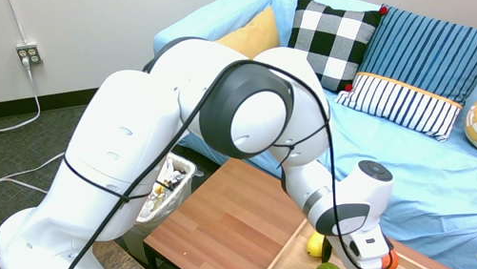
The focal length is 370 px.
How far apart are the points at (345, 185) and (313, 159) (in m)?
0.193
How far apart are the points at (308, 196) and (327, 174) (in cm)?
6.4
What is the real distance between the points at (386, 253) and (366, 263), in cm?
4.4
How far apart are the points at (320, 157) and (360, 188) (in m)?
0.195
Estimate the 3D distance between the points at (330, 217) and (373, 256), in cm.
15.0
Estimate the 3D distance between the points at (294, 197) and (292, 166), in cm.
21.0
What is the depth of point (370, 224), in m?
0.753
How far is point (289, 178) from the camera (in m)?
0.755
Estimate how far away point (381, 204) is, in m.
0.717
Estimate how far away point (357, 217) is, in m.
0.685
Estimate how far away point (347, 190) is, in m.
0.689
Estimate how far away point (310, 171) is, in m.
0.745
